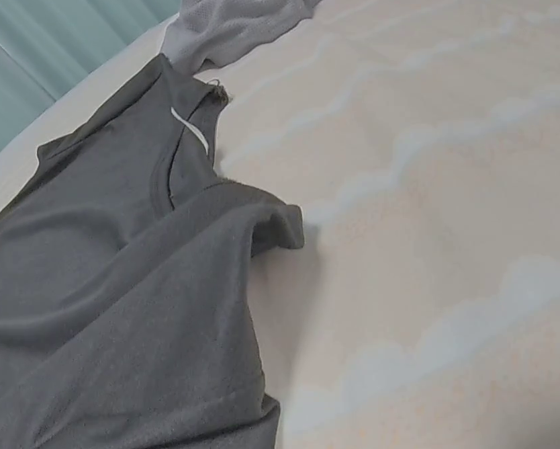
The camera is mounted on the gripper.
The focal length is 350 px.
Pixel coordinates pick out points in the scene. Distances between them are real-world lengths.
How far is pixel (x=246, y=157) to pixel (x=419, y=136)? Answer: 9.3 cm
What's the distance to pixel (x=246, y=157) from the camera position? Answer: 21.0 cm
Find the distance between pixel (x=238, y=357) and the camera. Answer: 10.2 cm
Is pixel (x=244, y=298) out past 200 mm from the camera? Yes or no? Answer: No
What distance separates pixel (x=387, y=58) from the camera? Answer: 23.3 cm
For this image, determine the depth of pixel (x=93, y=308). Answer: 15.0 cm
